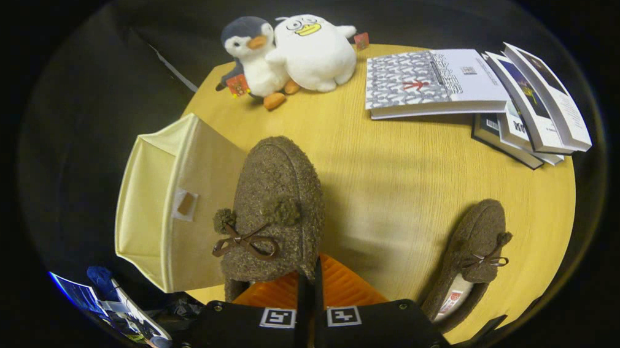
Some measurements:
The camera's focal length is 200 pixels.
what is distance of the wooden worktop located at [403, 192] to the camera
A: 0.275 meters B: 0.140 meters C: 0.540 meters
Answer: A
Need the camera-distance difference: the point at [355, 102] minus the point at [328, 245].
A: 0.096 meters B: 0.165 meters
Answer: A
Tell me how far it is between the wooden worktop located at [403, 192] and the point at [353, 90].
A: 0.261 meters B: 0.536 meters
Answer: A
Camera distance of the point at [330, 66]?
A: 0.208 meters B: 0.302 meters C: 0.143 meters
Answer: B
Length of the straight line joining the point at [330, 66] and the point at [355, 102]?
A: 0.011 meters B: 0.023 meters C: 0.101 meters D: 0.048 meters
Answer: C
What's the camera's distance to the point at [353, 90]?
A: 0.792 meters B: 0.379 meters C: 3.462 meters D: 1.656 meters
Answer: B
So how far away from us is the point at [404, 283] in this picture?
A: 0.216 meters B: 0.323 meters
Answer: A
